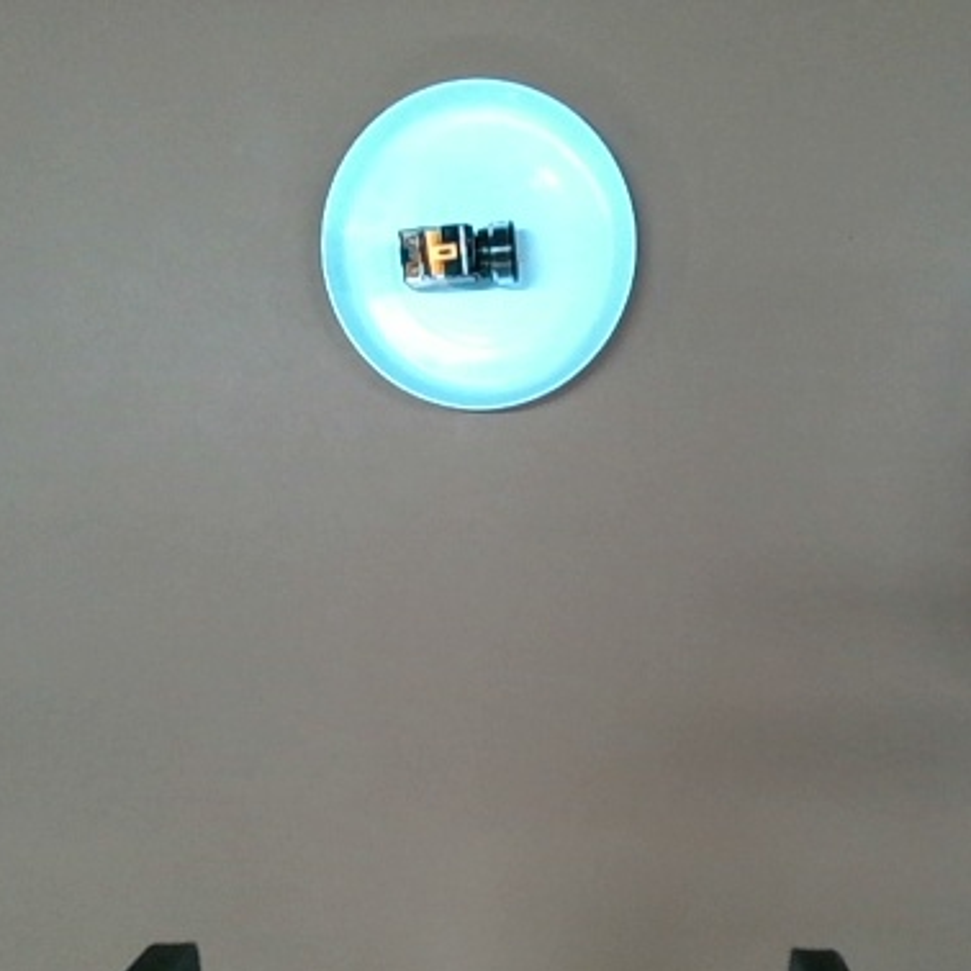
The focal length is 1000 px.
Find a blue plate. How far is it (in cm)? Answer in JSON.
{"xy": [466, 152], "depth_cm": 58.4}
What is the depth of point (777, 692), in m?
0.639
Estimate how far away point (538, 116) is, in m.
0.573
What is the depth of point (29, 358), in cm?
62.3
